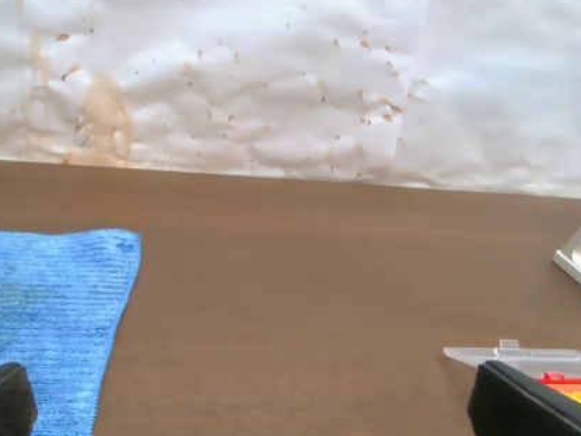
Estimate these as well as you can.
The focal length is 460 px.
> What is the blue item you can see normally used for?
Wiping and cleaning surfaces
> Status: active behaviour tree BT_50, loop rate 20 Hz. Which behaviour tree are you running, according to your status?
BT_50
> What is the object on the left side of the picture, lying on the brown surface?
It is a blue cloth.
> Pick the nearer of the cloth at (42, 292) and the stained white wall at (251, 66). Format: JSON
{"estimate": "cloth"}
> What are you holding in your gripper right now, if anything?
Nothing
